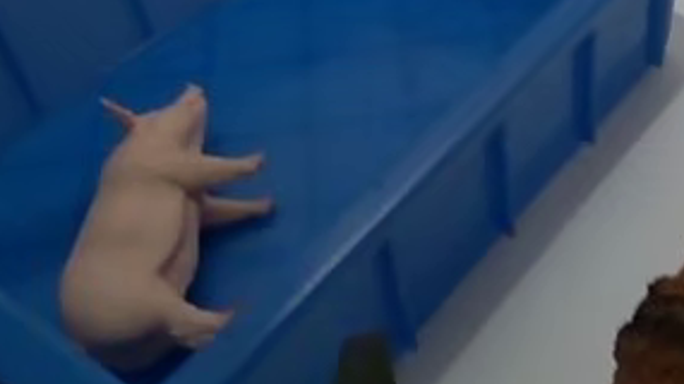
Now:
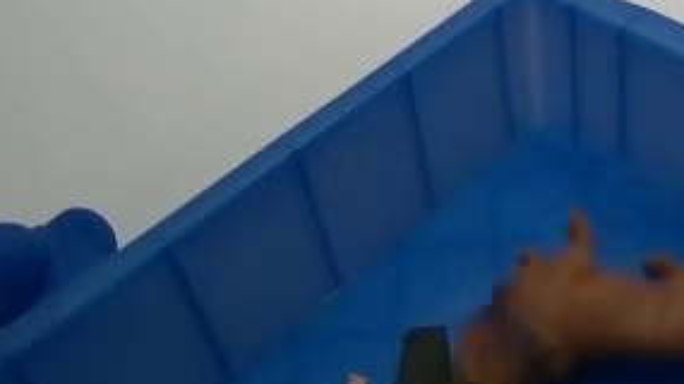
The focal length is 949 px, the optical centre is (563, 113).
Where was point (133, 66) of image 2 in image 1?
out of view
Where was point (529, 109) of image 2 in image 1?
out of view
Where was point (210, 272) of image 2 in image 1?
out of view
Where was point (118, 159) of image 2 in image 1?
out of view
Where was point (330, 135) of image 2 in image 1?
out of view
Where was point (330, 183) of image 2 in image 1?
out of view
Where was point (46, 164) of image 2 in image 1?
out of view
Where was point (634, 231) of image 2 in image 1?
out of view
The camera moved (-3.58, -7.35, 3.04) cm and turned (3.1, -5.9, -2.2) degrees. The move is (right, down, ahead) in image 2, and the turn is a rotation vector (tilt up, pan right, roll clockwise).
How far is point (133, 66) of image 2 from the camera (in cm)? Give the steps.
Same point in image 1: out of view, so can't triangulate
Depth ≈ 43.4 cm
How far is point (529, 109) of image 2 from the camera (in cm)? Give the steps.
Same point in image 1: out of view, so can't triangulate
Depth ≈ 37.9 cm
